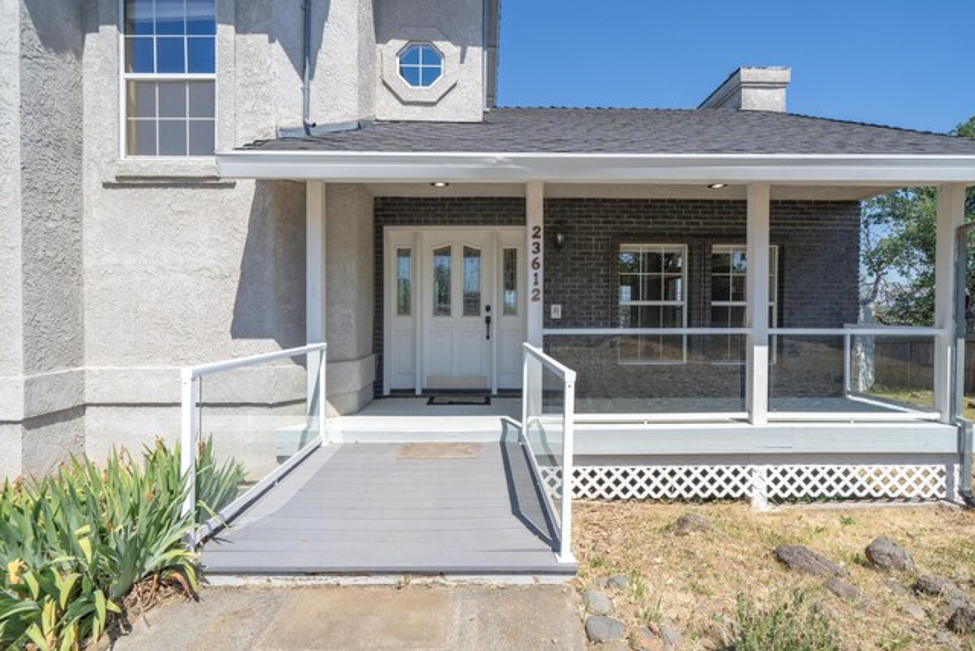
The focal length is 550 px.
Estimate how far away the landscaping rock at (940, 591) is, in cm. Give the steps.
Opposite edges: (913, 583), (968, 599)
Actual size ≈ 41.0 cm
Size in pixels = √((968 − 913)² + (599 − 583)²) = 57 px
Depth = focal length × actual size / size in pixels = 550 × 41.0 / 57 = 395.6 cm
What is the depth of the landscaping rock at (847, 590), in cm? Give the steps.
Opposite edges: (826, 580), (870, 604)
Actual size ≈ 35.0 cm
Size in pixels = √((870 − 826)² + (604 − 580)²) = 50 px
Depth = focal length × actual size / size in pixels = 550 × 35.0 / 50 = 385.0 cm
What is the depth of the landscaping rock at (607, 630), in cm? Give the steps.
Opposite edges: (584, 628), (625, 628)
Actual size ≈ 23.8 cm
Size in pixels = 625 − 584 = 41 px
Depth = focal length × actual size / size in pixels = 550 × 23.8 / 41 = 319.3 cm
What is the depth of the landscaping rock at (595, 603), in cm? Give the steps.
Opposite edges: (583, 602), (611, 602)
Actual size ≈ 17.7 cm
Size in pixels = 611 − 583 = 28 px
Depth = focal length × actual size / size in pixels = 550 × 17.7 / 28 = 347.7 cm
